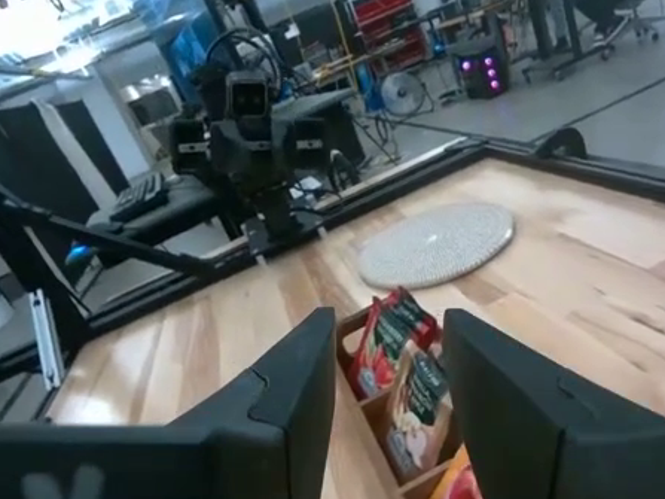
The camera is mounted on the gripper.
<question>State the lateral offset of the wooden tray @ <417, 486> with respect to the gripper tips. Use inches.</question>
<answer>Right: 1.1 inches.</answer>
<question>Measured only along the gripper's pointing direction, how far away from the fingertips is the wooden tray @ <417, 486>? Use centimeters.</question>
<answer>About 9.3 centimeters.</answer>
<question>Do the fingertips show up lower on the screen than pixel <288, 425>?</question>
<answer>No.</answer>
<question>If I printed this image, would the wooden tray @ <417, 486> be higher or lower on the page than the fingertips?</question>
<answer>Lower.</answer>
